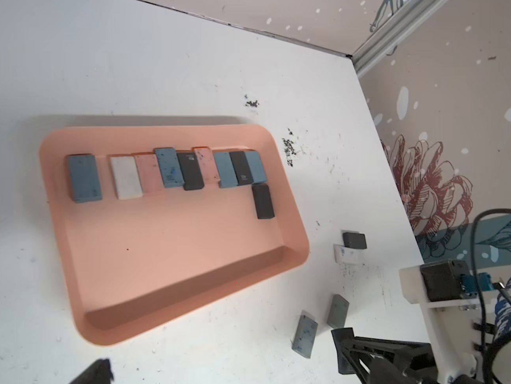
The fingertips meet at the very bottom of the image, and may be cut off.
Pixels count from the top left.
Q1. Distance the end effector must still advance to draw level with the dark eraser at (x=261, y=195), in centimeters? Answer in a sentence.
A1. Along the gripper's pointing direction, the dark eraser at (x=261, y=195) lies ahead of the fingertips by 28.4 cm.

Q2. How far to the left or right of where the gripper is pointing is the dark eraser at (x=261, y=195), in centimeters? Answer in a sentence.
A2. To line the gripper up with the dark eraser at (x=261, y=195), it needs to move 3.3 cm right.

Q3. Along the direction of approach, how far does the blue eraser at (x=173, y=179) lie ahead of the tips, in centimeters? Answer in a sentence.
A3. The gripper's remaining advance to be level with the blue eraser at (x=173, y=179) is 23.4 cm.

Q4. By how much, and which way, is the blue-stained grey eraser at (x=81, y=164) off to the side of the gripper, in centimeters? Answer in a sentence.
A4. Taken left-right from the claw, the blue-stained grey eraser at (x=81, y=164) is located 15.8 cm left.

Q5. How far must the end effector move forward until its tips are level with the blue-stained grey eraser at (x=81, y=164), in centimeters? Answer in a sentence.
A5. To be level with the blue-stained grey eraser at (x=81, y=164), the gripper must still advance 20.0 cm.

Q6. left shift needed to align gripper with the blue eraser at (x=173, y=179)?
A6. Yes.

